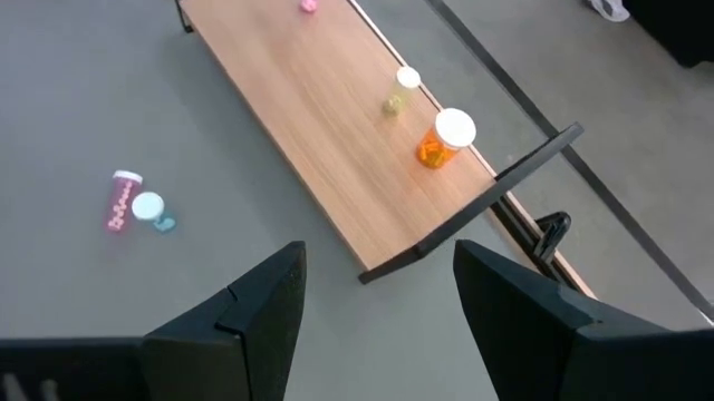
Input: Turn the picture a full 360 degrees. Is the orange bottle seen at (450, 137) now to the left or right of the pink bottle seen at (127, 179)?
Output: right
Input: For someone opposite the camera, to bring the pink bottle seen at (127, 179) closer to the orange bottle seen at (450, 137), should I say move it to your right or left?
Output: left
